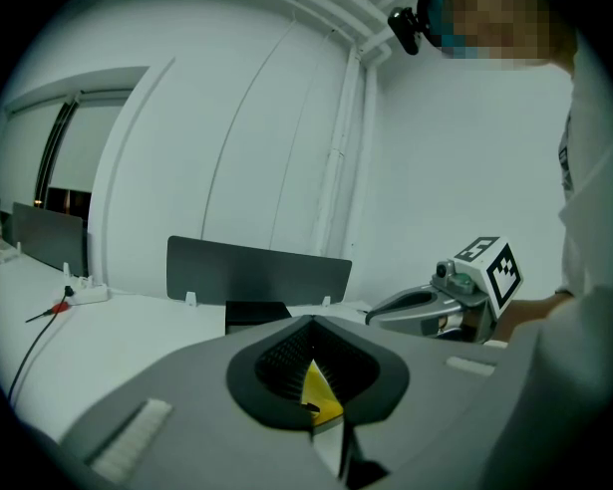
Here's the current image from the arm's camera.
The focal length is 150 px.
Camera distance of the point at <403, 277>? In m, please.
Roughly 0.712 metres.
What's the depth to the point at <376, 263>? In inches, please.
Somewhere near 34.4 inches.
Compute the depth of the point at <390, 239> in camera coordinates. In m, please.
Depth: 0.811 metres.
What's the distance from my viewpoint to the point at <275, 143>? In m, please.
Approximately 0.628 metres.
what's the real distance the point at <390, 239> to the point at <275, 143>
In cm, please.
Somewhere around 80.5 centimetres.
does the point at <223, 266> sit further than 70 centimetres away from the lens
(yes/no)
No
